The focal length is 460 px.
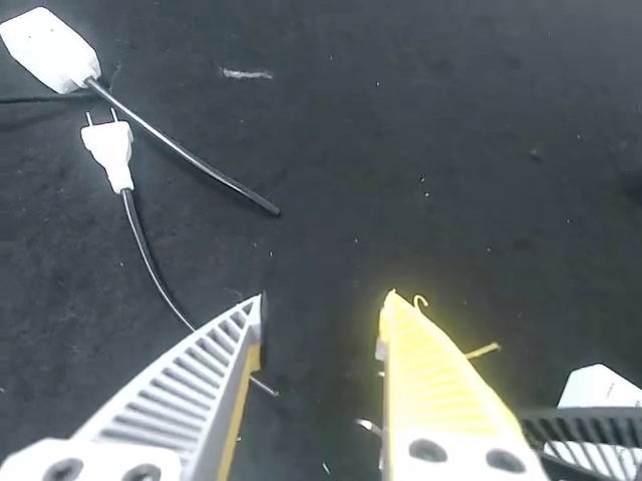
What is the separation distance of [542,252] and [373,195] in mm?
95

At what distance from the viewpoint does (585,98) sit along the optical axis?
311mm

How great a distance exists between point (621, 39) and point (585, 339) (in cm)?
26.1

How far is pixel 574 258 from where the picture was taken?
0.247 m

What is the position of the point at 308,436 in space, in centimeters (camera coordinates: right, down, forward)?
(0.0, 8.3, 18.8)

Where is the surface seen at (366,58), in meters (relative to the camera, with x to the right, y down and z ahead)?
(0.038, -0.117, 0.304)

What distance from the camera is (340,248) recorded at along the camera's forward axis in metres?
0.231

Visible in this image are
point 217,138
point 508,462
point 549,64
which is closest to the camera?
point 508,462

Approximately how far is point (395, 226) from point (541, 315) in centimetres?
8.4

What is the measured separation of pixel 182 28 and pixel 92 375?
218 millimetres

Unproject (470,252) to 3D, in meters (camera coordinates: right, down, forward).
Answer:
(0.085, 0.009, 0.241)

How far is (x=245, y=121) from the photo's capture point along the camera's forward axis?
10.37 inches

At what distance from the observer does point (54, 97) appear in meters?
0.247

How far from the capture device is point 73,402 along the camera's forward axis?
7.10 inches

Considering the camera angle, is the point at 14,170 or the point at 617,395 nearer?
the point at 617,395

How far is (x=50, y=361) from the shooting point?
186 millimetres

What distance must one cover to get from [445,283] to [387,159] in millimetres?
79

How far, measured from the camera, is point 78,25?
11.12 inches

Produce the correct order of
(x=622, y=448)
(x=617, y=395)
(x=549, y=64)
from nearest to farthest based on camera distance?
(x=622, y=448) → (x=617, y=395) → (x=549, y=64)

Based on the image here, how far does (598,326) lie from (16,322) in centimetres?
27.0

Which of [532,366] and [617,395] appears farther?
[532,366]

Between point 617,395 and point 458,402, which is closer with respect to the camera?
point 458,402

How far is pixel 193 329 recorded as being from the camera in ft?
0.645
